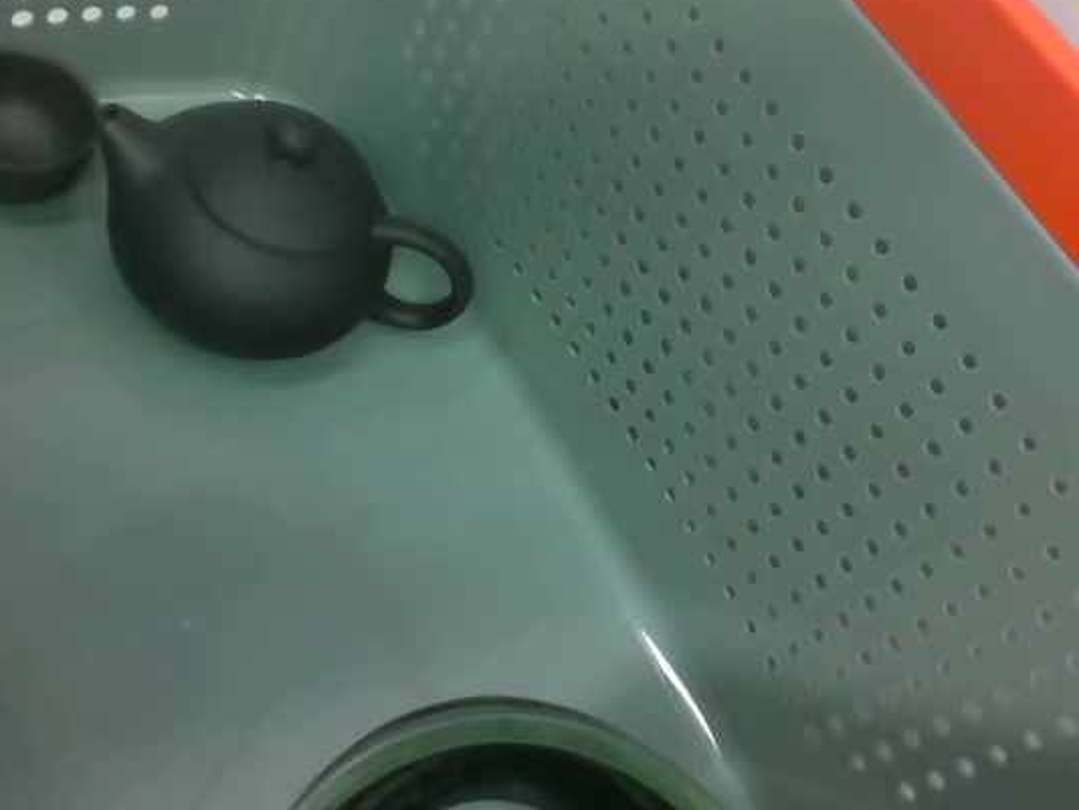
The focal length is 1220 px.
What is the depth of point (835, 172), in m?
0.278
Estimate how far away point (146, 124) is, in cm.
34.7
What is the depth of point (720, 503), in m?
0.336
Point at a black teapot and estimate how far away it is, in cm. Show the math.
Location: (261, 255)
Endpoints: (110, 233), (417, 225)
Span in the image = sqrt((417 - 110)^2 + (233 - 225)^2) = 307 px
Real span: about 8.9 cm
Distance = focal length * real span / span in the image = 1220 * 8.9 / 307 = 35.4 cm
